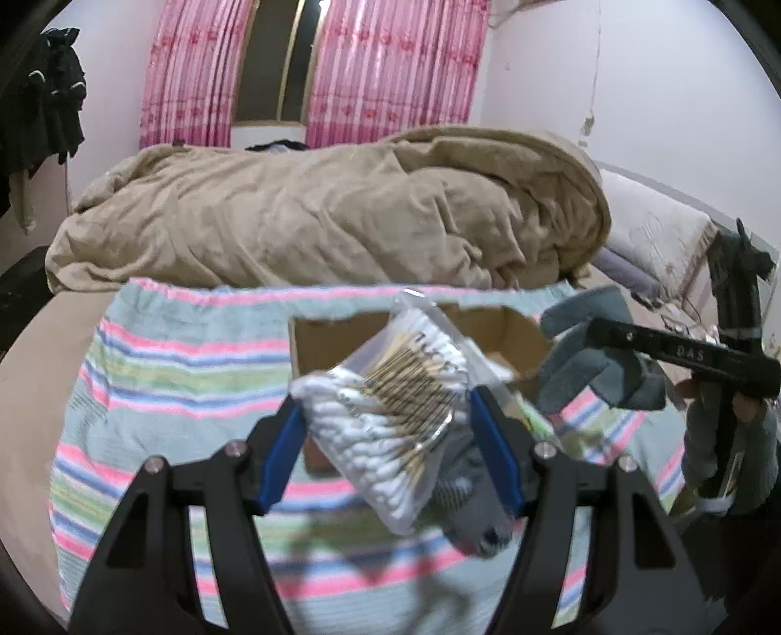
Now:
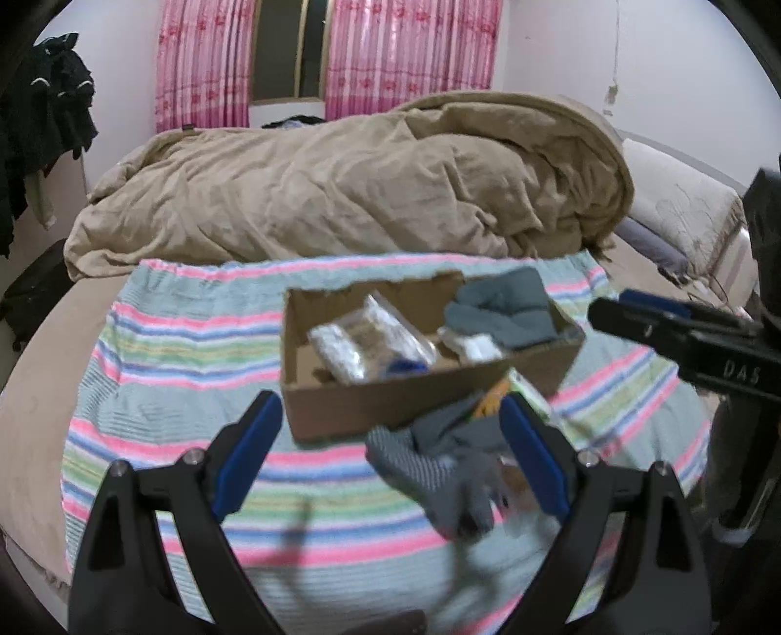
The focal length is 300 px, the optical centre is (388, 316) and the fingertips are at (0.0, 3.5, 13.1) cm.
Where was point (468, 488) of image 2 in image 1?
[488, 505]
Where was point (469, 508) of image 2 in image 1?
[492, 523]
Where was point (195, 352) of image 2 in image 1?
[190, 378]
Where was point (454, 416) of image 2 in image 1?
[468, 440]
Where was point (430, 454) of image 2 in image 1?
[446, 476]
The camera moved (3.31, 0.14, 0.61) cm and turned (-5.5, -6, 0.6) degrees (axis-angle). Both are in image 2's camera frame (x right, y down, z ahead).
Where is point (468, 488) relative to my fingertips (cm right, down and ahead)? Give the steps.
In image 1: (488, 505)
Lens distortion: too large to triangulate
Depth: about 15.0 cm
Right of the camera: about 4.7 cm
Down from the camera: about 10.0 cm
Offset = (right, down, depth) - fingertips = (4.7, 10.0, 15.0) - (0.0, 3.5, 13.1) = (4.7, 6.5, 1.9) cm
Is that point where the fingertips would close? no
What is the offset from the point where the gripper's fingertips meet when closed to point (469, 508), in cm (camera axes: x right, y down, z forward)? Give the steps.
In image 1: (492, 523)
Lens distortion: too large to triangulate
Depth: about 14.4 cm
Right of the camera: about 4.7 cm
Down from the camera: about 11.2 cm
Offset = (right, down, depth) - fingertips = (4.7, 11.2, 14.4) - (0.0, 3.5, 13.1) = (4.7, 7.7, 1.3) cm
Is that point where the fingertips would close? no
